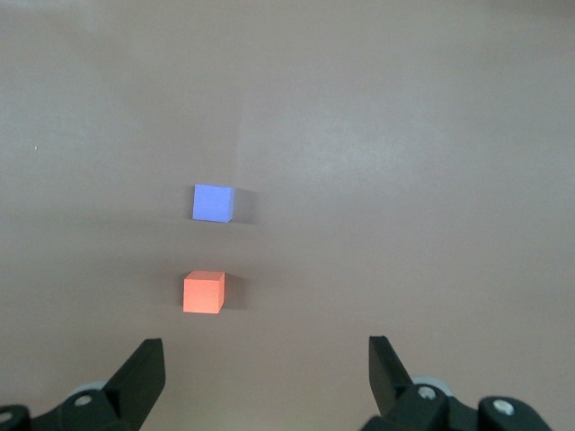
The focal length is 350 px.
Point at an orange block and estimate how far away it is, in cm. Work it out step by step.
Location: (204, 286)
Edge pixels: (203, 271), (203, 312)
Size in pixels = 312 - 271 = 41 px
True size ~ 7.5 cm
Depth = focal length * true size / size in pixels = 350 * 7.5 / 41 = 64.0 cm
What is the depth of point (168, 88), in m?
0.63
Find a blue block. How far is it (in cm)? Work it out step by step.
Location: (212, 199)
Edge pixels: (194, 201), (232, 205)
Size in pixels = sqrt((232 - 194)**2 + (205 - 201)**2) = 38 px
True size ~ 6.6 cm
Depth = focal length * true size / size in pixels = 350 * 6.6 / 38 = 60.8 cm
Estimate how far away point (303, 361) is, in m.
0.69
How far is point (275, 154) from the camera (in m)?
0.65
